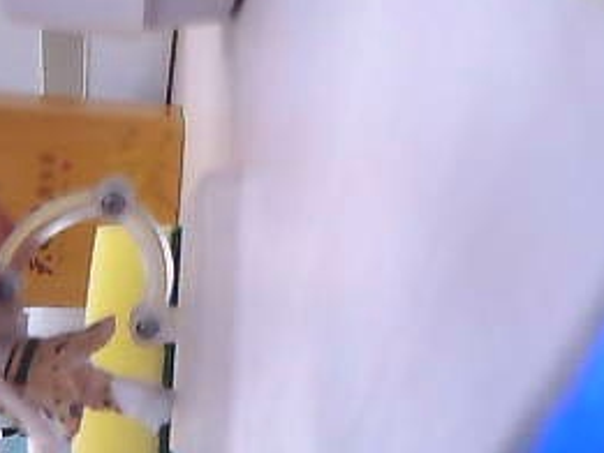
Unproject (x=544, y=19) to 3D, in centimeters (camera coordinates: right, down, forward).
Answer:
(1.4, -1.2, 5.9)

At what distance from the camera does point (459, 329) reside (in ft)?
0.236

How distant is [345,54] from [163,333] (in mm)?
133

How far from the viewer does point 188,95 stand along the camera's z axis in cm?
42.8

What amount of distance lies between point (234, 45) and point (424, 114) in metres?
0.168

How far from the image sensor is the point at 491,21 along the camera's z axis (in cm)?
6.8

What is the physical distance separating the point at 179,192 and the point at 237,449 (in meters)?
0.265

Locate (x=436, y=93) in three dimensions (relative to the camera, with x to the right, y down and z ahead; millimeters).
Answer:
(10, -10, 80)

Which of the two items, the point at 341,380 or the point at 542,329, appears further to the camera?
the point at 341,380

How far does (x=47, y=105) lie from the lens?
45.3cm

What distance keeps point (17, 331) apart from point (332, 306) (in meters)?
0.133

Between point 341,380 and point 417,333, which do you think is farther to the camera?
point 341,380

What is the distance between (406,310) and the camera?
0.281ft

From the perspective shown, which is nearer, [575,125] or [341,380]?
[575,125]

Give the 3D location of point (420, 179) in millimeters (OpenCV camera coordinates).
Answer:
(9, -4, 84)

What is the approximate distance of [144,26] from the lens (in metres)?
0.232

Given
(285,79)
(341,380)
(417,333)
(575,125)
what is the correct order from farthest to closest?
(285,79) → (341,380) → (417,333) → (575,125)

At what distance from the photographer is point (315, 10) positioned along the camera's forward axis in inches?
5.41

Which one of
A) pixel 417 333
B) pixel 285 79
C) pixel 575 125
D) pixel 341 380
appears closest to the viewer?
pixel 575 125

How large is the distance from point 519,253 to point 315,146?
0.072 meters

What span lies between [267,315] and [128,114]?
300mm

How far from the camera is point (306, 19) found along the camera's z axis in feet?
0.471

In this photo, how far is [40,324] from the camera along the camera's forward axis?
1.711 ft
